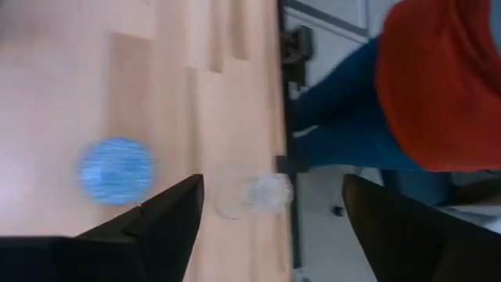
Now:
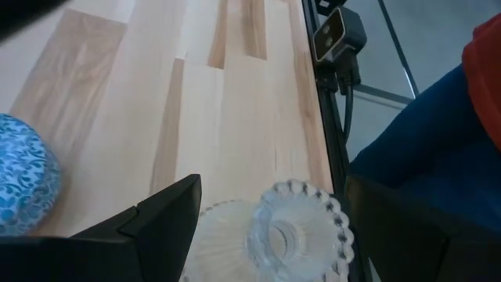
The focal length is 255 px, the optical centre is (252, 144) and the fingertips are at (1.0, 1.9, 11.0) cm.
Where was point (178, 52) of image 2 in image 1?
[189, 61]
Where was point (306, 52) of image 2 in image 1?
[276, 49]
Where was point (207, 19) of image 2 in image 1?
[205, 24]
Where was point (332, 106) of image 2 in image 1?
[290, 96]
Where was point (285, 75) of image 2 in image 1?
[261, 72]
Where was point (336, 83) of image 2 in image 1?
[294, 80]
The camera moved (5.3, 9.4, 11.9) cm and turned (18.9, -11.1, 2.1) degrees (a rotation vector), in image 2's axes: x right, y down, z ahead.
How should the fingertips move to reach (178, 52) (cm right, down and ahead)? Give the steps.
Match in image 1: (189, 61)
Lens distortion: small
Corrected for the turn = (189, 61) rotated by (-18.9, 11.1, -2.1) degrees = (240, 150)
Disparity in y = 150 - 52 = 98 px
Pixels from centre = 150 - 144 = 6 px
Depth = (focal length * move down - pixels from centre * move ahead) / disparity = (255 * 9.4 - 6 * 11.9) / 98 = (2397 - 71.4) / 98 = 2325.6 / 98 = 23.7 cm
Right of the camera = (x - centre x) * depth / focal length = (178 - 252) * 23.7 / 255 = -6.9 cm
Down from the camera = (y - centre y) * depth / focal length = (52 - 144) * 23.7 / 255 = -8.6 cm
From the fingertips = (right, down, depth) - fingertips = (-6.9, -8.6, 23.7) - (1.0, 1.9, 11.0) = (-7.9, -10.5, 12.7) cm
Is that point where the fingertips would close? no
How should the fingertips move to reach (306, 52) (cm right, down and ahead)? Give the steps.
Match in image 1: (276, 49)
Lens distortion: small
Corrected for the turn = (276, 49) rotated by (-18.9, 11.1, -2.1) degrees = (323, 134)
Disparity in y = 134 - 52 = 82 px
Pixels from centre = 134 - 144 = -10 px
Depth = (focal length * move down - pixels from centre * move ahead) / disparity = (255 * 9.4 - (-10) * 11.9) / 82 = (2397 - (-119)) / 82 = 2516 / 82 = 30.7 cm
Right of the camera ≈ 6.6 cm
Down from the camera ≈ -11.2 cm
From the fingertips = (right, down, depth) - fingertips = (6.6, -11.2, 30.7) - (1.0, 1.9, 11.0) = (5.6, -13.1, 19.7) cm
Is that point where the fingertips would close? no
